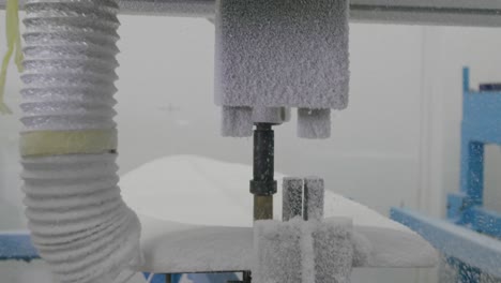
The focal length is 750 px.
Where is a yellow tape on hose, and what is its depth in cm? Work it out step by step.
Position in the image: (67, 143)
Edge pixels: (20, 145), (117, 140)
Apparent span = √((117 − 20)² + (145 − 140)²) = 97 px
True span ≈ 11.1 cm
Distance from the camera = focal length × true span / apparent span = 750 × 11.1 / 97 = 85.8 cm
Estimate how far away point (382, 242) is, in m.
1.008
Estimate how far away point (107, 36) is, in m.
0.903
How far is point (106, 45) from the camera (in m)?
0.902
